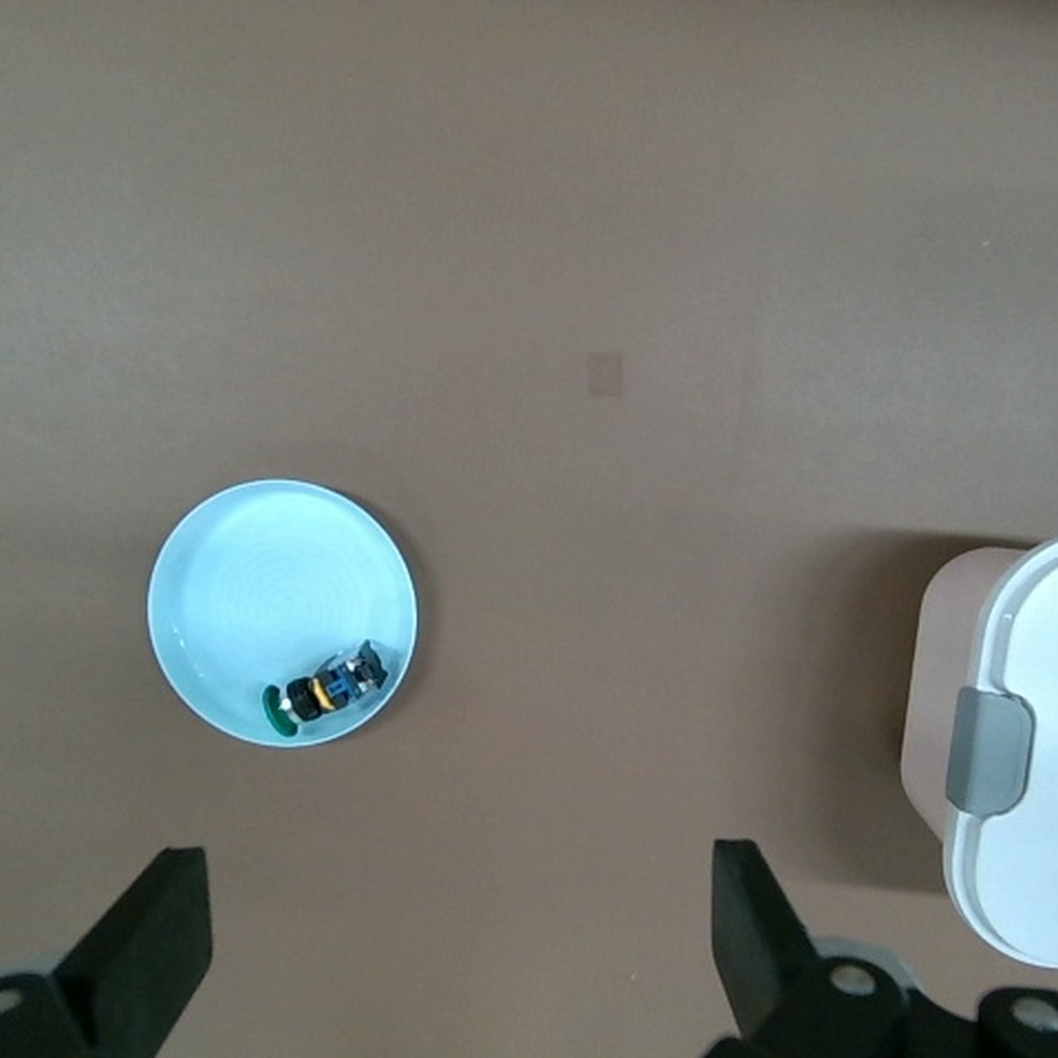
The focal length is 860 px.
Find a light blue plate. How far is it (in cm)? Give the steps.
Position in the image: (230, 596)
Endpoints: (148, 614), (417, 614)
Size in pixels = 417 - 148 = 269 px
Physical size ≈ 18.5 cm
Depth = focal length · physical size / size in pixels = 860 · 18.5 / 269 = 59.1 cm
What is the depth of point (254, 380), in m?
0.58
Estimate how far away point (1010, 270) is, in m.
0.56
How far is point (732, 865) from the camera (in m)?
0.14
